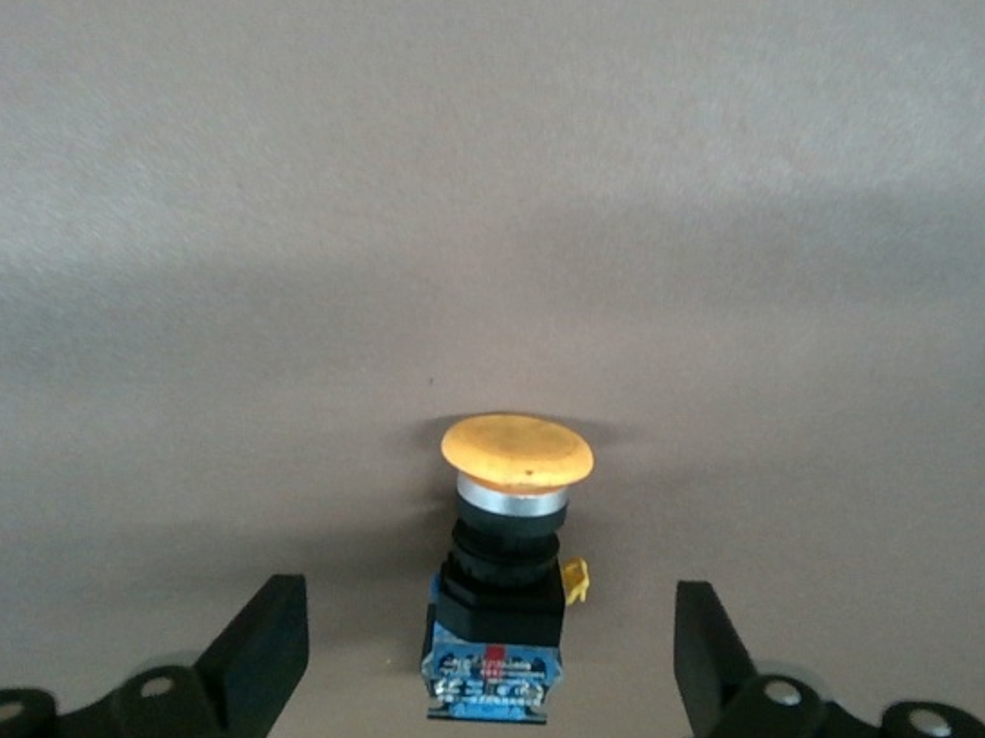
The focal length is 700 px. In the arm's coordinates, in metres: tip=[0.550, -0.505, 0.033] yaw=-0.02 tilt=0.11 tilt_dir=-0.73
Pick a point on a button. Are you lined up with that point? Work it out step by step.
Button: pixel (499, 593)
Going straight down, the gripper lands at: (490, 609)
Offset right in the picture ≈ 0.003 m
Offset up in the picture ≈ 0.003 m
Picture right, in the arm's axes = (cos(yaw), sin(yaw)) = (cos(-0.02), sin(-0.02)) = (1.000, -0.020)
Picture up, in the arm's axes = (-sin(yaw), cos(yaw)) = (0.020, 1.000)
Move = offset right × picture right + offset up × picture up = 0.003 × (1.000, -0.020) + 0.003 × (0.020, 1.000) = (0.003, 0.003) m
Goal = tip + move = (0.550, -0.505) + (0.003, 0.003) = (0.553, -0.502) m
Distance to move = √(0.003² + 0.003²) = 0.004 m
Lined up (within 0.02 m)? 0.004 < 0.02, so yes
